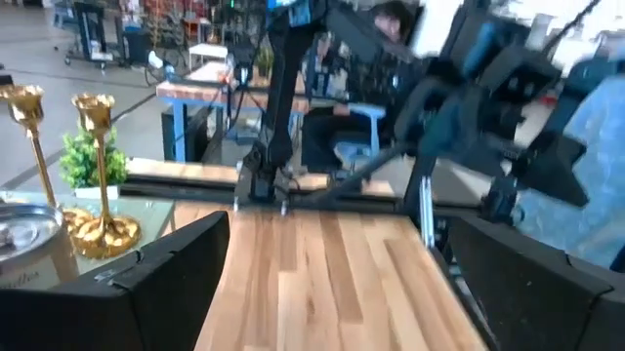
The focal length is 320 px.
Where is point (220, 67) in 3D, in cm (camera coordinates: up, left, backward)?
(65.5, 55.8, -186.5)

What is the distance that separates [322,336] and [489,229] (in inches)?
16.86

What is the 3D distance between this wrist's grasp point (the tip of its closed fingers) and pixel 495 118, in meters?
0.278

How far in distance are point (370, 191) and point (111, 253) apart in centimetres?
62.6

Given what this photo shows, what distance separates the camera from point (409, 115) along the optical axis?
30.8 centimetres

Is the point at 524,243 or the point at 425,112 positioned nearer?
the point at 524,243

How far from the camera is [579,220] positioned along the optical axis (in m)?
2.098

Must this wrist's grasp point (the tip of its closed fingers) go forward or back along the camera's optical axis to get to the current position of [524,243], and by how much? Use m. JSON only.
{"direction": "back", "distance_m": 0.029}

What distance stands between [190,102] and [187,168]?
958 millimetres

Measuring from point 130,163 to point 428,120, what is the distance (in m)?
0.769

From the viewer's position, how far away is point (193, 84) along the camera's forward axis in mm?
1688

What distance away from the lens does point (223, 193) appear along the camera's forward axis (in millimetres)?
746

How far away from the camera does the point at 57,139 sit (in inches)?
100.04

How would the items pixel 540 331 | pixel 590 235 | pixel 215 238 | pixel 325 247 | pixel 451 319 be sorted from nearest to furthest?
pixel 540 331, pixel 215 238, pixel 451 319, pixel 325 247, pixel 590 235

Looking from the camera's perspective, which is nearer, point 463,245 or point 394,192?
point 463,245

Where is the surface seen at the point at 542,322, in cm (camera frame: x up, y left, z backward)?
(-3.2, -5.1, -7.0)

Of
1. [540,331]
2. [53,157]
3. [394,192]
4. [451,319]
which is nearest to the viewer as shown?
[540,331]

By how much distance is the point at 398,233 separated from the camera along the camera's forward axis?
720 mm

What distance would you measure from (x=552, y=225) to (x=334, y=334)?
2478 millimetres

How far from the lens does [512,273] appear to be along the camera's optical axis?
3.09 inches

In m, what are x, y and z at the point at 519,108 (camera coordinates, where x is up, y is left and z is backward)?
(0.070, -0.206, -0.315)

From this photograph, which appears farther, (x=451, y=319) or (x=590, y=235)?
(x=590, y=235)

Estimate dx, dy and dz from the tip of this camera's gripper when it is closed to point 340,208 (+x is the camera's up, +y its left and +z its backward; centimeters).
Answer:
(-5.3, -5.2, -65.5)

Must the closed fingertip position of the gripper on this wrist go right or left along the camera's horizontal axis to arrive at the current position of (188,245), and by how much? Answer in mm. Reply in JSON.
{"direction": "left", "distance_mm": 41}

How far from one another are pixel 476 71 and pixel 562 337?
331mm

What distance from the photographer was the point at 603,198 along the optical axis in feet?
6.461

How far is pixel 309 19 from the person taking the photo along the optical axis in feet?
1.657
